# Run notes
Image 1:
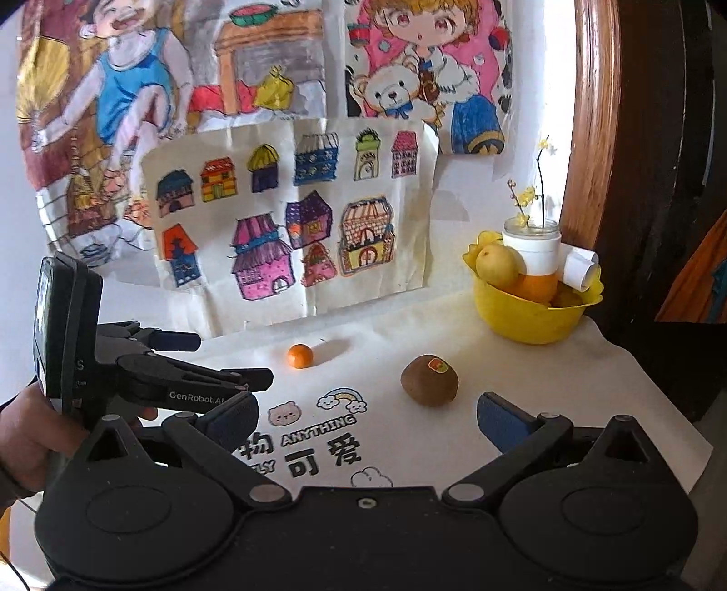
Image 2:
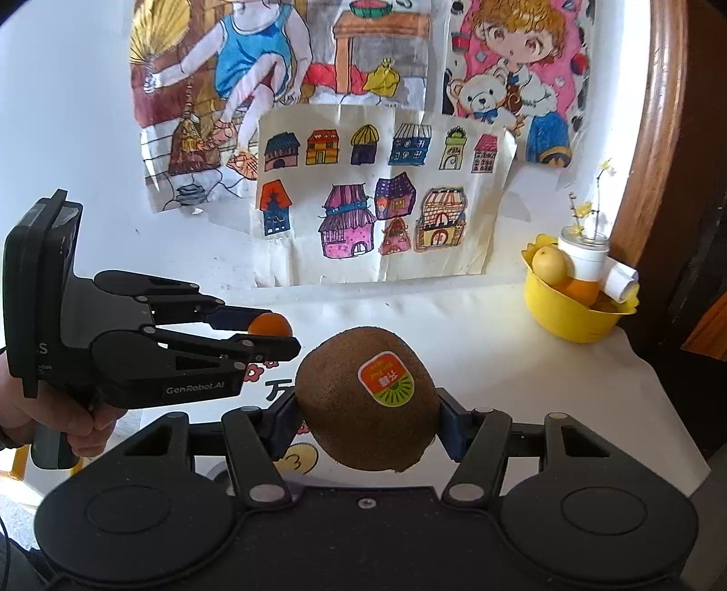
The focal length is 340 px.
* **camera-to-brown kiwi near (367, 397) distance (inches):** 4
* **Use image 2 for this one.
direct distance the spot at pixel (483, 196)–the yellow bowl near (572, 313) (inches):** 9
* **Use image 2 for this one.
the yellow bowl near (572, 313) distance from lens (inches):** 16
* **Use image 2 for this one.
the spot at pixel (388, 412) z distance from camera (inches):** 4
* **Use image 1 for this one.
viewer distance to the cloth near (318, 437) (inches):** 14
